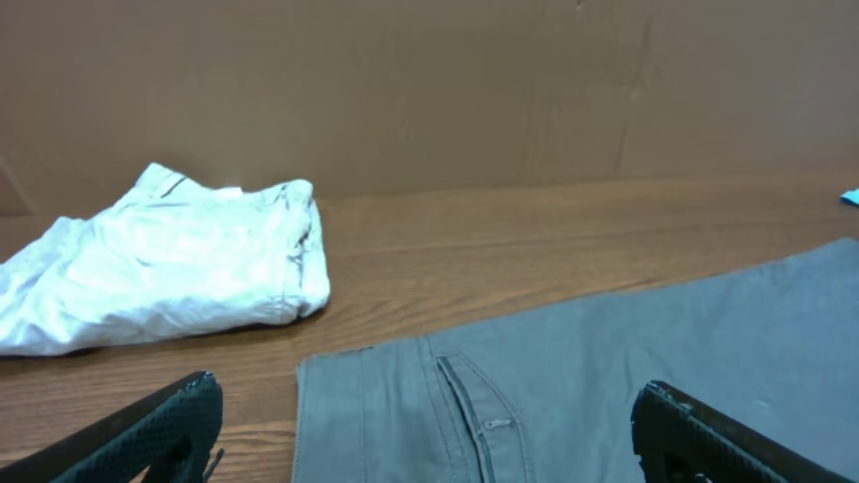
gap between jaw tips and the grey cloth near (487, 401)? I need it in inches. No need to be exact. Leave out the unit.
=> 7
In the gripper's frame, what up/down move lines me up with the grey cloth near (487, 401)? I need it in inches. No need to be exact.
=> down by 5
